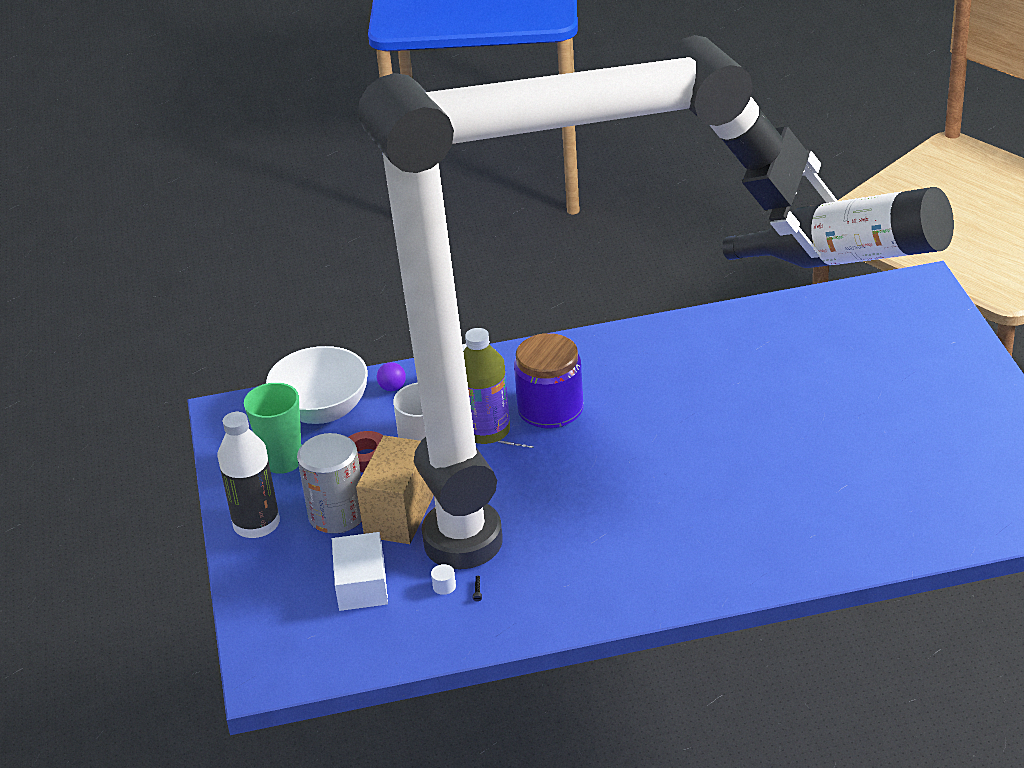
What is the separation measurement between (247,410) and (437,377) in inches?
14.69

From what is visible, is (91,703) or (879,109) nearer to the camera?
(91,703)

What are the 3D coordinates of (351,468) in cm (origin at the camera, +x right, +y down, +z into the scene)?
(-19.8, 10.4, 229.2)

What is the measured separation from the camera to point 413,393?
2.434 metres

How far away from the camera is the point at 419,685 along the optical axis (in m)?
2.149

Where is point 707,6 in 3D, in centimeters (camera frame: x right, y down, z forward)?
(51.1, -98.6, 486.4)

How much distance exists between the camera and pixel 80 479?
355.2cm

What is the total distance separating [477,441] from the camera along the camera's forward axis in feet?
8.068

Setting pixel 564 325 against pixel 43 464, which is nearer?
pixel 43 464

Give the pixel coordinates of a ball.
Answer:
(391,376)

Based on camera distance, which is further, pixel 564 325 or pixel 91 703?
pixel 564 325

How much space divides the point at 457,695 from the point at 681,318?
80.6 cm

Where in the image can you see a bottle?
[486,388]

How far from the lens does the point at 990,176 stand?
332.4cm

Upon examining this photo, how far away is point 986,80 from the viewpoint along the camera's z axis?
447.7cm

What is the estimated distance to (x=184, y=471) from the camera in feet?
11.647

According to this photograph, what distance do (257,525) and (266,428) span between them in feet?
0.424

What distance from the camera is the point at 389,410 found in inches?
99.50

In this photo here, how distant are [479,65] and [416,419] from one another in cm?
247.4
